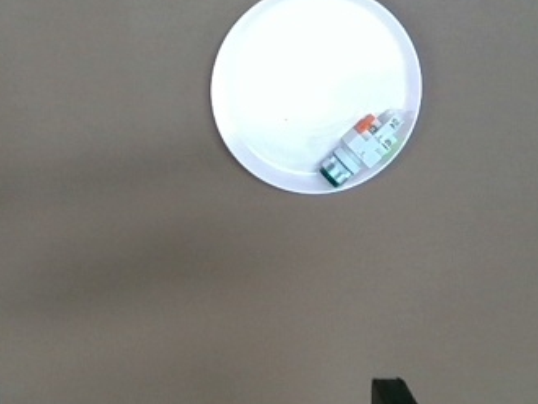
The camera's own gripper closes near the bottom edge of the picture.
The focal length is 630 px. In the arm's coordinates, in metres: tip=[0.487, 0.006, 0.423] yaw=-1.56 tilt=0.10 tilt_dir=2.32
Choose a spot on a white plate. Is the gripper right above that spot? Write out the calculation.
White plate: pixel (315, 59)
Spot straight below the gripper: (245, 141)
Gap right in the image ≈ 0.063 m
Gap up in the image ≈ 0.074 m
Image right, in the arm's axes = (cos(yaw), sin(yaw)) = (cos(-1.56), sin(-1.56)) = (0.011, -1.000)
Image up, in the arm's axes = (-sin(yaw), cos(yaw)) = (1.000, 0.011)
Move = gap right × image right + gap up × image up = 0.063 × (0.011, -1.000) + 0.074 × (1.000, 0.011) = (0.075, -0.062) m
Goal = tip + move = (0.487, 0.006) + (0.075, -0.062) = (0.562, -0.056) m
Length of the move = √(0.075² + (-0.062)²) = 0.097 m
Lined up (within 0.02 m)? 0.097 ≥ 0.02, so no
